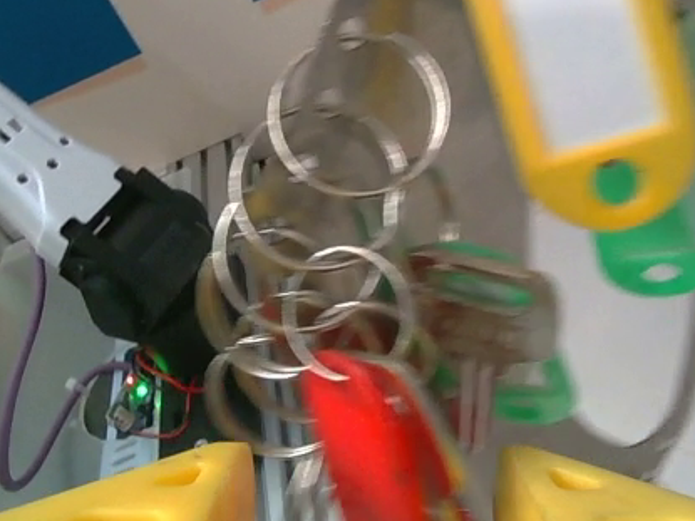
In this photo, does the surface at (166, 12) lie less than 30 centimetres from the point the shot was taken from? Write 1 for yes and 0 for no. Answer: 0
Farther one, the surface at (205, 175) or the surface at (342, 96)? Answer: surface at (205, 175)
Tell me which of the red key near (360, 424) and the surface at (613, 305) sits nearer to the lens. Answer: red key near (360, 424)
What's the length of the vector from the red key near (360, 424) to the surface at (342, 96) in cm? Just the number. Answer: 4.5
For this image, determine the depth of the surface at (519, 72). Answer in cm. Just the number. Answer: 7.6
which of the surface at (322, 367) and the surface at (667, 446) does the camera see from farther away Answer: surface at (667, 446)
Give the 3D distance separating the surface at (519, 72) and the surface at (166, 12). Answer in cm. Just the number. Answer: 62.7
